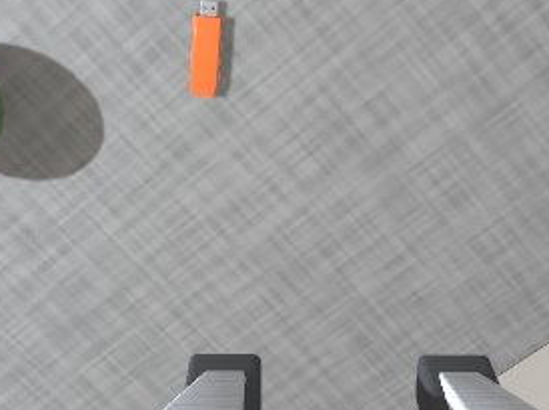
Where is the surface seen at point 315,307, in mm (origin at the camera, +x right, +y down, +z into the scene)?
(22, 54, 470)

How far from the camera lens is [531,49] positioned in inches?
16.39

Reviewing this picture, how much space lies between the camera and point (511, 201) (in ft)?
1.462

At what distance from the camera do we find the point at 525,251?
1.496ft

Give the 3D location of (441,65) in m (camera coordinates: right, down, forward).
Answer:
(0.078, -0.066, 0.420)

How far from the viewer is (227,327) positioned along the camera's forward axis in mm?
476

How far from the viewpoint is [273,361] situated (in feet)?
1.586

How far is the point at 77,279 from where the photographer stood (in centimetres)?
46.6

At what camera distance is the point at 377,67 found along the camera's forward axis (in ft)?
1.380

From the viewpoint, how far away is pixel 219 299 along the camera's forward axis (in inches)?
18.48
